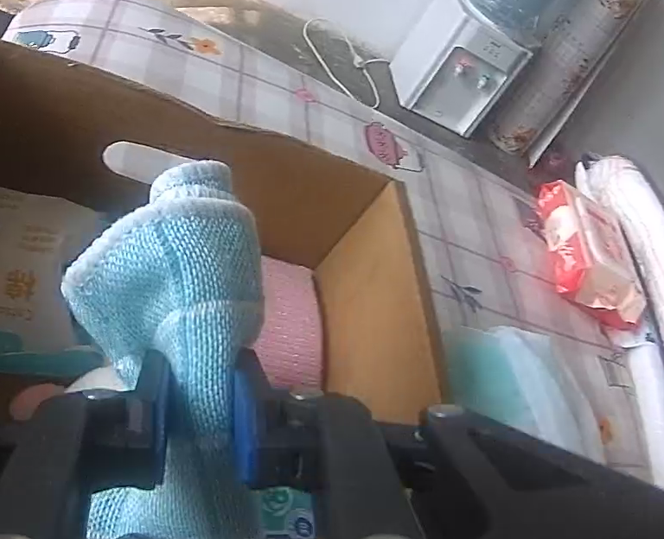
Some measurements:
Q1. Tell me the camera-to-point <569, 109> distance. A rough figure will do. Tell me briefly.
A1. That's 2016 millimeters.

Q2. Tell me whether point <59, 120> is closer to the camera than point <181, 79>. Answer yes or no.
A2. yes

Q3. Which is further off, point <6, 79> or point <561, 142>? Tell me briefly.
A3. Point <561, 142> lies farther out.

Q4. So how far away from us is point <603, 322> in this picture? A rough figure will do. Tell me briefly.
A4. Approximately 706 millimeters.

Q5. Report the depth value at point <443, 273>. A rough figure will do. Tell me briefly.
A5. That's 610 millimeters.

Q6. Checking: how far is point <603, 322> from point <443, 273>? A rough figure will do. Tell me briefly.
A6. I get 242 millimeters.

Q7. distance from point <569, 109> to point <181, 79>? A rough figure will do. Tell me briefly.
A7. I get 1749 millimeters.

